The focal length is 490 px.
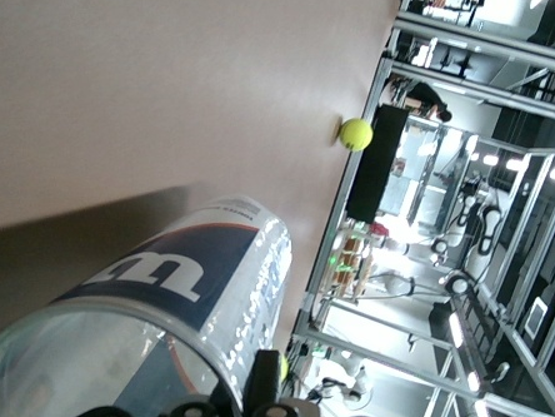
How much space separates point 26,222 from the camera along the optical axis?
0.173m

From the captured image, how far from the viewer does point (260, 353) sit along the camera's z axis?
0.511ft

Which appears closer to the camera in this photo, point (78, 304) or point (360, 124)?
point (78, 304)

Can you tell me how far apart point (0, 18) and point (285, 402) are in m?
0.132

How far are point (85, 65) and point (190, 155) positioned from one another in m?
0.124

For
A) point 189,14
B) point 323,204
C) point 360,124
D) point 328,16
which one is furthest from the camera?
point 323,204

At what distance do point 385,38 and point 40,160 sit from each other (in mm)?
1278

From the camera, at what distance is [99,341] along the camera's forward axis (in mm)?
194

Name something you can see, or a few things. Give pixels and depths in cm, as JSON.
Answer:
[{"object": "can", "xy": [160, 307], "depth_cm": 14.2}]

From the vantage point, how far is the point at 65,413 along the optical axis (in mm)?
177

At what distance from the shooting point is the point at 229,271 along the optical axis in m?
0.181

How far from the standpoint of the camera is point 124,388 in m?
0.200

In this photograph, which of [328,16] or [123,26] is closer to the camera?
[123,26]

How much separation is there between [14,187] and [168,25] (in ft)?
0.345

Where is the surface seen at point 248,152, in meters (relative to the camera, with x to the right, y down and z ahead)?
(-0.025, -0.048, 0.417)

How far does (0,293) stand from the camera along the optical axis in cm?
17.2

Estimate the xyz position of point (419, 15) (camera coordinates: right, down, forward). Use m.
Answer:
(0.400, -0.542, 1.358)

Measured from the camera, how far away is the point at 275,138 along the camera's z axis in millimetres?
498
